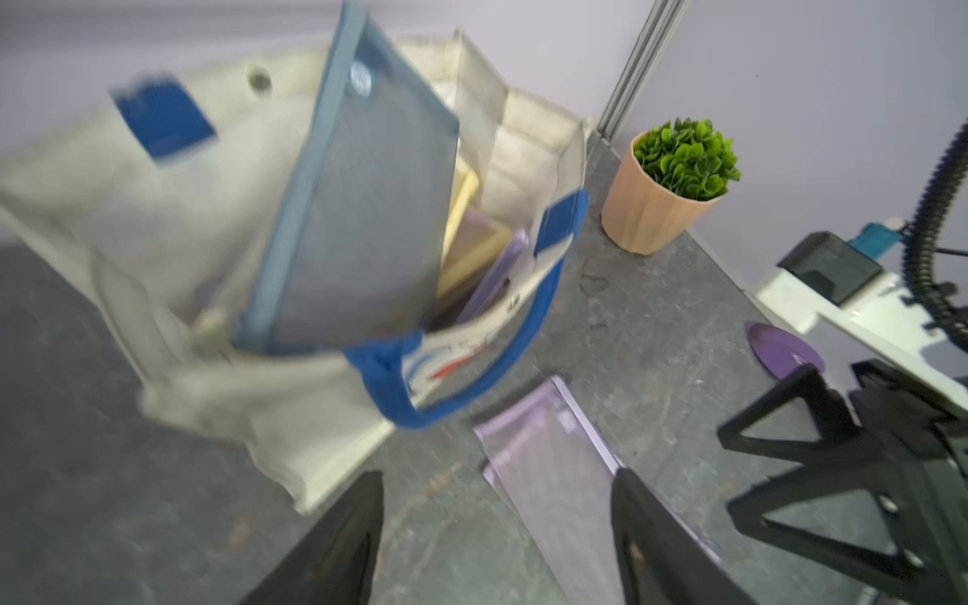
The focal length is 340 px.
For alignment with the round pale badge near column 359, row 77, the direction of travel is left.
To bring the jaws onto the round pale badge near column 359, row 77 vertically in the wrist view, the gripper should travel 0.11 metres up.
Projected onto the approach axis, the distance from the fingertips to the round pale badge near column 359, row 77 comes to 0.20 metres.
